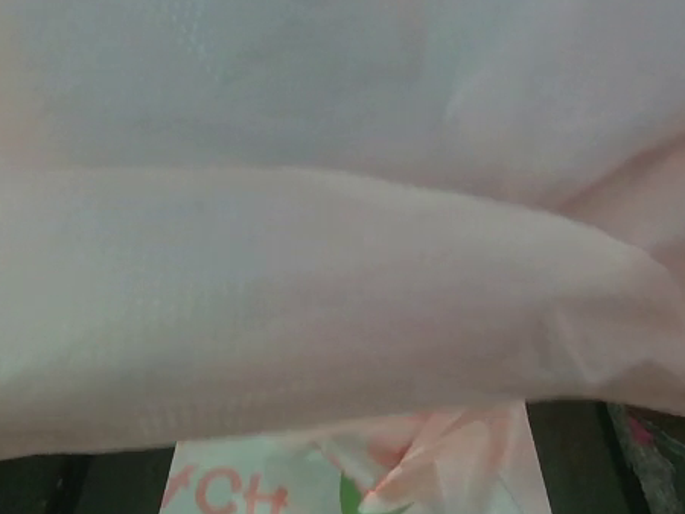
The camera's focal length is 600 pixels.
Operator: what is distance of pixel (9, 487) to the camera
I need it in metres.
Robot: 0.075
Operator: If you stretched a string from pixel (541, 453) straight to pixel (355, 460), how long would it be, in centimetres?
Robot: 5.4
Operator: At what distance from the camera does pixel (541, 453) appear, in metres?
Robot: 0.132
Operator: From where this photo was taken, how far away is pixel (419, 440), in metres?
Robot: 0.164
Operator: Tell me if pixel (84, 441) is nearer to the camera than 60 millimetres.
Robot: No.
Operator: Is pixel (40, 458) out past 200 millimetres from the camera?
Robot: No.
